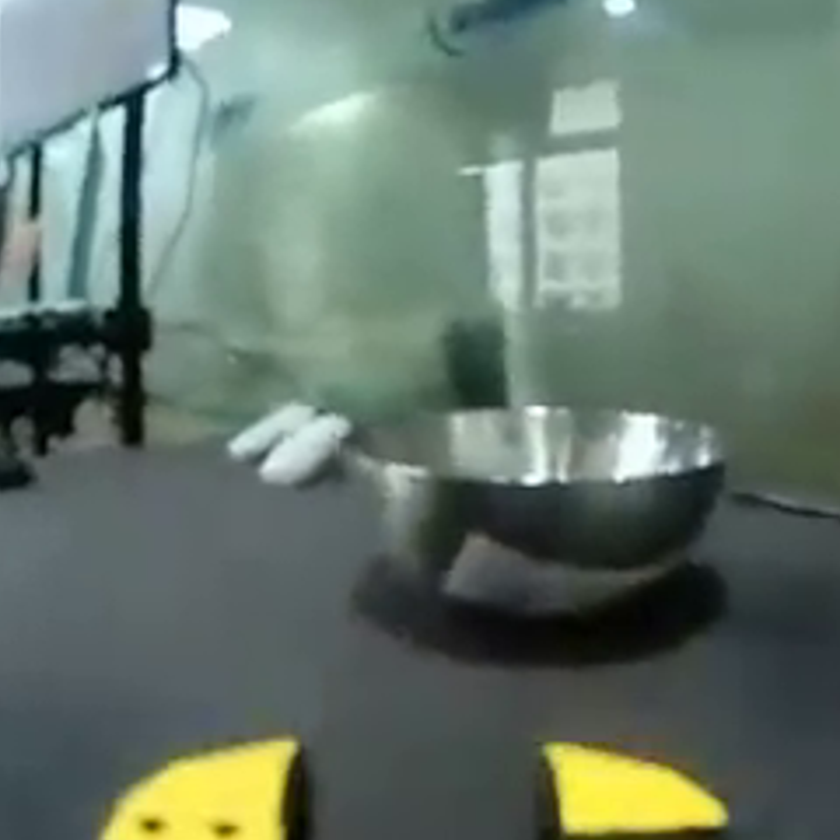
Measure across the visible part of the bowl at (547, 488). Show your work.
Physical span ≈ 14.6 cm
Edge pixels: (383, 511), (708, 511)
Apparent span = 708 − 383 = 325 px
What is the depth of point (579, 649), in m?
0.331
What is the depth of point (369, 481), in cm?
33.6
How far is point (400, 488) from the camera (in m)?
0.313
